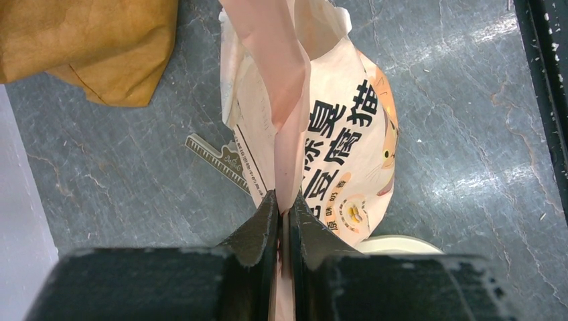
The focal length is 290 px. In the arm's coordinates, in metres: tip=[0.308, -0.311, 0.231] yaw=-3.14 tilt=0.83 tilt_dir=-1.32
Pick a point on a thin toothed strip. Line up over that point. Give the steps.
Thin toothed strip: pixel (218, 160)
Going straight down, the gripper lands at: (331, 161)
Gap right in the image ≈ -0.149 m
Gap up in the image ≈ -0.002 m
Image right, in the arm's axes = (cos(yaw), sin(yaw)) = (cos(-3.14), sin(-3.14)) = (-1.000, -0.002)
Image up, in the arm's axes = (-sin(yaw), cos(yaw)) = (0.002, -1.000)
Move = gap right × image right + gap up × image up = -0.149 × (-1.000, -0.002) + (-0.002) × (0.002, -1.000) = (0.149, 0.002) m
Target = tip + move = (0.308, -0.311) + (0.149, 0.002) = (0.457, -0.309) m
Distance to move = √(0.149² + 0.002²) = 0.149 m
Lined up before the move (within 0.02 m)? 0.149 ≥ 0.02, so no
